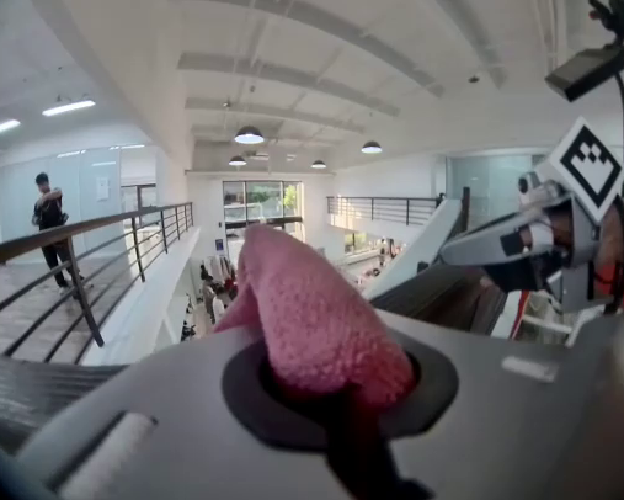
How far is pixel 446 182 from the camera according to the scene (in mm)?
4705

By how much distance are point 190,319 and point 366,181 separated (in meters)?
6.661

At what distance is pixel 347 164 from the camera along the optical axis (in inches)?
252.13

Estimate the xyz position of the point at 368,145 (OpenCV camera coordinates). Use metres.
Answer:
(1.391, -2.556, 3.971)

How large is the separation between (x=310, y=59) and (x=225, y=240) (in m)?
6.440

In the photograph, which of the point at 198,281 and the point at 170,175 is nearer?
the point at 170,175

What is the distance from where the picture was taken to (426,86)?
2513 mm

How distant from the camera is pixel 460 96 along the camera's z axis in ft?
8.354

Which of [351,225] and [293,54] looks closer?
[293,54]

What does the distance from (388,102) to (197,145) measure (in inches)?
251.69

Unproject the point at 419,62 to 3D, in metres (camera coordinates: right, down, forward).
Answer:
(1.974, -3.443, 2.020)

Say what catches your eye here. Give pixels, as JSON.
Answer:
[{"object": "cloth", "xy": [309, 317]}]

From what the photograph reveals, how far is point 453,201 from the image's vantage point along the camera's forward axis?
3231 millimetres

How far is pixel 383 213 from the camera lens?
580.3cm

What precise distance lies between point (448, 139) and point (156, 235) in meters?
6.523

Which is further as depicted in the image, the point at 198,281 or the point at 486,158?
the point at 198,281

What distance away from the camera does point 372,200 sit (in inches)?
238.20

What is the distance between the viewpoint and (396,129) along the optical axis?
4309 mm
